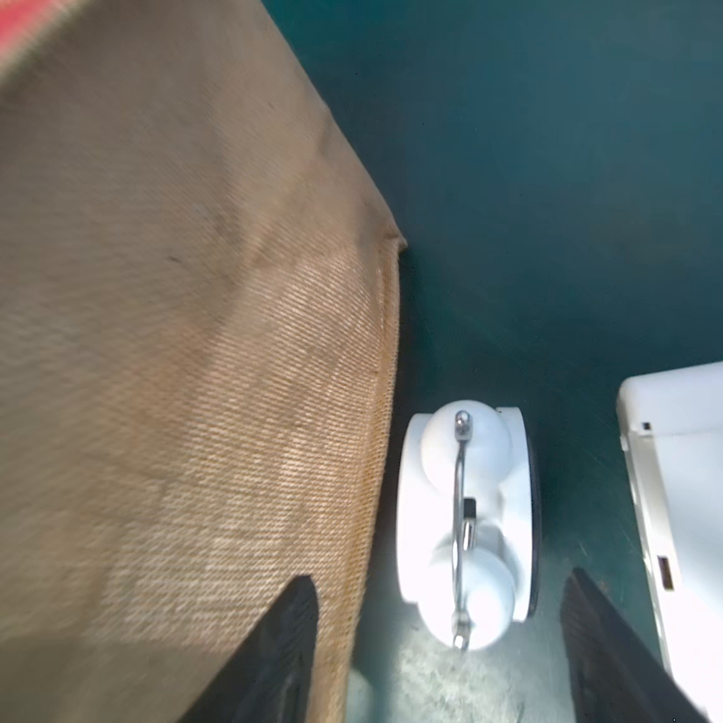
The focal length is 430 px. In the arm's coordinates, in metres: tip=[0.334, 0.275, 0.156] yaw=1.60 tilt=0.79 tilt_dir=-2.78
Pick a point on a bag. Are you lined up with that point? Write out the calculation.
Bag: at (80, 330)
Spot straight below the gripper: (468, 584)
Gap right in the picture: about -0.074 m
Gap up in the picture: about 0.059 m
Picture right, in the arm's axes = (cos(yaw), sin(yaw)) = (cos(1.60), sin(1.60)) = (-0.029, 1.000)
Picture up, in the arm's axes = (-sin(yaw), cos(yaw)) = (-1.000, -0.029)
Move = gap right * picture right + gap up * picture up = -0.074 * (-0.029, 1.000) + 0.059 * (-1.000, -0.029) = (-0.057, -0.076) m
Goal = tip + move = (0.334, 0.275) + (-0.057, -0.076) = (0.277, 0.199) m
Distance to move = sqrt((-0.057)^2 + (-0.076)^2) = 0.095 m
Lined up (within 0.02 m)? 0.095 >= 0.02, so no
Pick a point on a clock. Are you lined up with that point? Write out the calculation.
Clock: at (466, 522)
Spot straight below the gripper: (468, 584)
Gap right in the picture: about -0.001 m
Gap up in the picture: about 0.017 m
Picture right, in the arm's axes = (cos(yaw), sin(yaw)) = (cos(1.60), sin(1.60)) = (-0.029, 1.000)
Picture up, in the arm's axes = (-sin(yaw), cos(yaw)) = (-1.000, -0.029)
Move = gap right * picture right + gap up * picture up = -0.001 * (-0.029, 1.000) + 0.017 * (-1.000, -0.029) = (-0.017, -0.001) m
Goal = tip + move = (0.334, 0.275) + (-0.017, -0.001) = (0.317, 0.274) m
Distance to move = sqrt((-0.017)^2 + (-0.001)^2) = 0.017 m
Lined up (within 0.02 m)? 0.017 < 0.02, so yes
